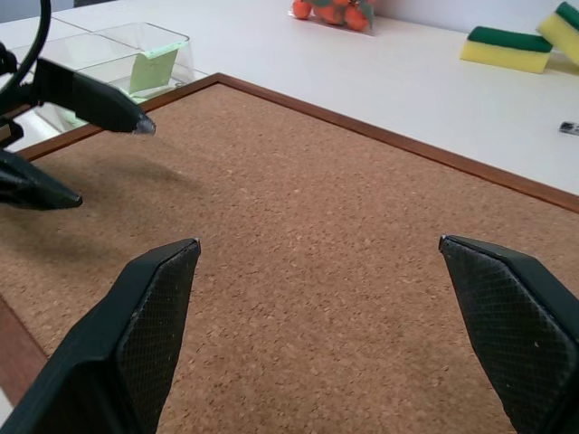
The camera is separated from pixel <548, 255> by 200 mm.
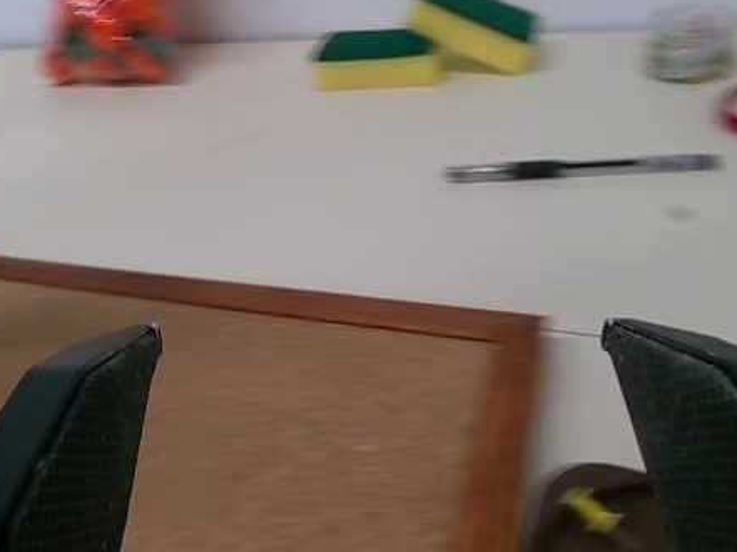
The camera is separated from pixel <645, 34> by 560 mm.
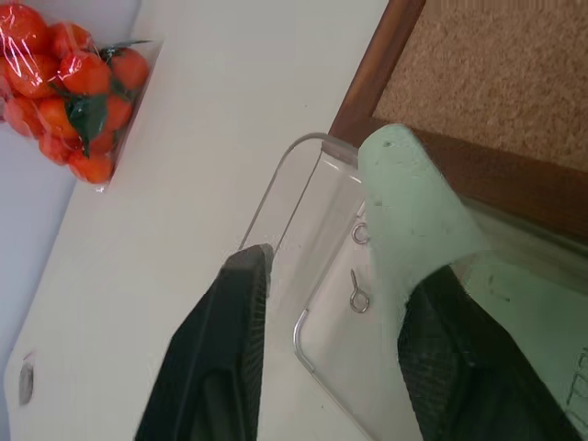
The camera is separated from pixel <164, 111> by 339 mm.
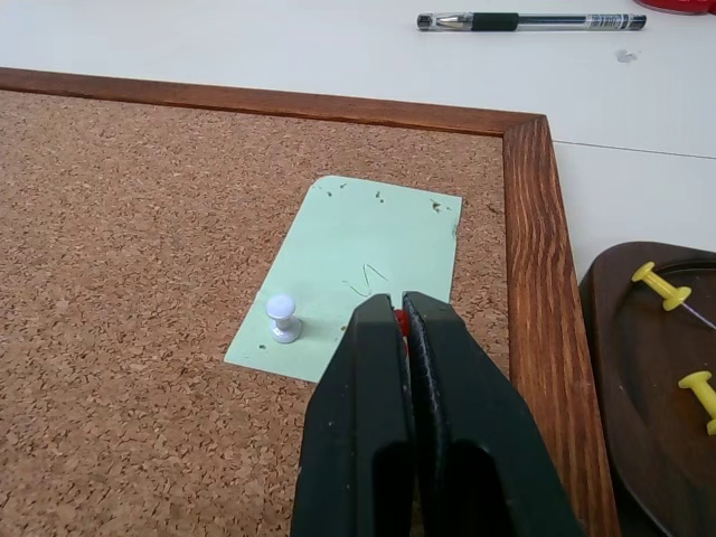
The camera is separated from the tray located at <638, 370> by 105 mm.
